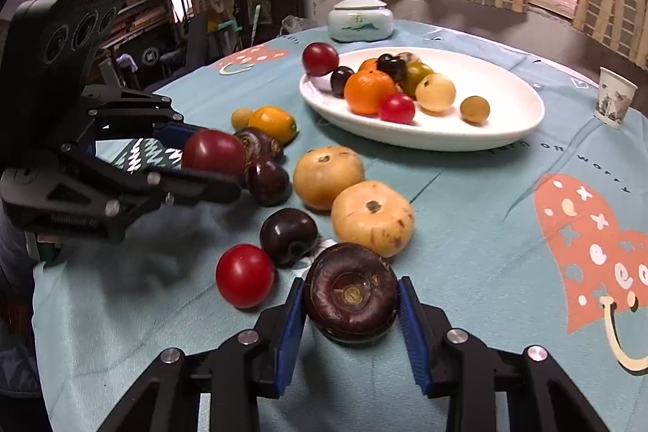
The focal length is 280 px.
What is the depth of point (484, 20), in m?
0.804
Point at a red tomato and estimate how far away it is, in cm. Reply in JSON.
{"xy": [244, 269], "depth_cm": 12.1}
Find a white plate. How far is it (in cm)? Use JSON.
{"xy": [517, 106], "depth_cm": 23.9}
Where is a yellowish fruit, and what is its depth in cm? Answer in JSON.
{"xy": [271, 120], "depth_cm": 20.7}
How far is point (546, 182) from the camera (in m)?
0.183
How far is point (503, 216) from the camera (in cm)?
16.4
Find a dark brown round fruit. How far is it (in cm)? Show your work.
Location: (351, 287)
Opposite edges: (307, 276), (396, 312)
Span in the image = √((396 − 307)² + (312 − 276)²) = 96 px
Real span ≈ 4.0 cm
Depth = focal length × real span / span in the image = 280 × 4.0 / 96 = 11.7 cm
